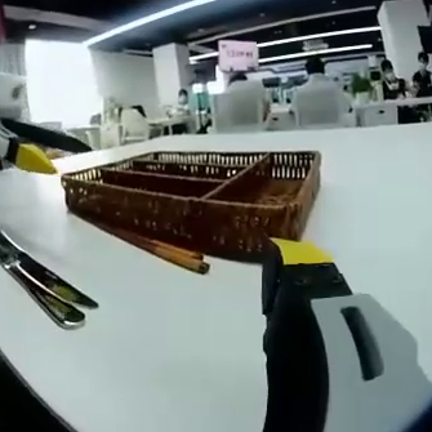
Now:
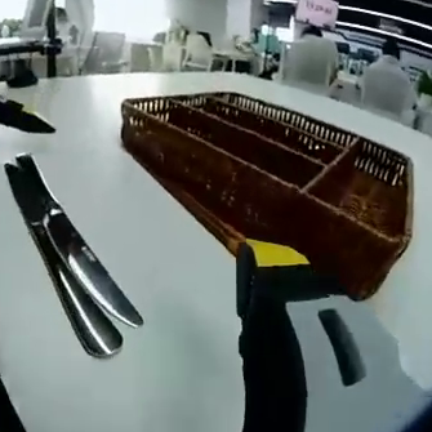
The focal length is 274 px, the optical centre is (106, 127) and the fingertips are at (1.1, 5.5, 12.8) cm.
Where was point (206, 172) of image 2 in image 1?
[133, 210]
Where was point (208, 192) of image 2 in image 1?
[137, 225]
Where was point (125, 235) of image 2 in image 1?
[77, 262]
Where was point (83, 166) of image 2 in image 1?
[39, 232]
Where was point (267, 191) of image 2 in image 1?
[176, 209]
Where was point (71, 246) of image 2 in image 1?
[38, 273]
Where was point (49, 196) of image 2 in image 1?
[16, 248]
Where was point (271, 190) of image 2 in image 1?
[177, 207]
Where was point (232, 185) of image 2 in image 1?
[153, 213]
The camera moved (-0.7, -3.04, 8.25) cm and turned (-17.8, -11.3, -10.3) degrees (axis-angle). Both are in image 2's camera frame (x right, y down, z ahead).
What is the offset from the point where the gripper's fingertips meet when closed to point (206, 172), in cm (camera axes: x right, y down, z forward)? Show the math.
In image 1: (133, 210)
Lens distortion: small
With the camera's turn undone = (133, 210) rotated by (17.8, 11.3, 10.3) degrees = (179, 132)
Shift in y = 132 - 172 = -40 px
Pixels from centre = 132 - 127 = 5 px
Depth = (focal length * move down - pixels from centre * move ahead) / shift = (274 * (-3.04) - 5 * 8.25) / (-40) = (-832.96 - 41.25) / (-40) = -874.21 / (-40) = 21.9 cm
Right of the camera ~ 8.5 cm
Down from the camera ~ 3.8 cm
Offset = (right, down, depth) - fingertips = (8.5, 3.8, 21.9) - (1.1, 5.5, 12.8) = (7.4, -1.7, 9.1) cm
If I closed now, would that point be between the fingertips? no
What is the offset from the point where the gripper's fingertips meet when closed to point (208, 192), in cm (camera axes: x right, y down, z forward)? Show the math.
In image 1: (137, 225)
Lens distortion: small
With the camera's turn undone = (137, 225) rotated by (17.8, 11.3, 10.3) degrees = (180, 147)
Shift in y = 147 - 192 = -45 px
Pixels from centre = 147 - 127 = 20 px
Depth = (focal length * move down - pixels from centre * move ahead) / shift = (274 * (-3.04) - 20 * 8.25) / (-45) = (-832.96 - 165) / (-45) = -997.96 / (-45) = 22.2 cm
Right of the camera ~ 8.9 cm
Down from the camera ~ 5.7 cm
Offset = (right, down, depth) - fingertips = (8.9, 5.7, 22.2) - (1.1, 5.5, 12.8) = (7.8, 0.2, 9.4) cm
If I closed now, would that point be between the fingertips? no
